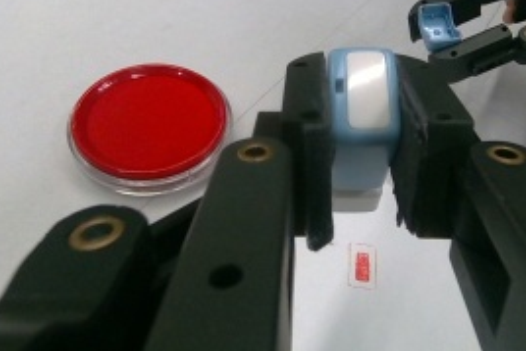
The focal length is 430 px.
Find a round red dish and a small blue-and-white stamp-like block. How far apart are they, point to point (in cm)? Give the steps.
Round red dish: at (150, 116), depth ≈ 22.0 cm
Small blue-and-white stamp-like block: at (360, 67), depth ≈ 9.8 cm
Offset across the image ≈ 10.0 cm
Depth offset = 22.0 - 9.8 = 12.2 cm
Straight-line distance = √(offset across the image² + depth offset²) = √(10.0² + 12.2²) = 15.8 cm
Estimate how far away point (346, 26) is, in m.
0.322
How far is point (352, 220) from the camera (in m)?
0.218
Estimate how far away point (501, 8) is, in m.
0.378
